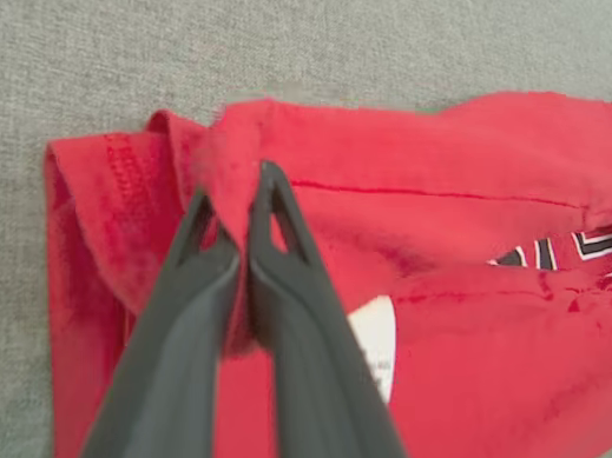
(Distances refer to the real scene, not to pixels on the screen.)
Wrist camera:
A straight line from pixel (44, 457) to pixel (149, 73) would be 96 mm long.
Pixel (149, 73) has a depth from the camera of 150 mm.
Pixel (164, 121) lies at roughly 143 mm from the camera.
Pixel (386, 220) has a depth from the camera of 176 mm.
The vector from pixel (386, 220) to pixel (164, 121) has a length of 73 mm.
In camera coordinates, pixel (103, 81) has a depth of 140 mm.
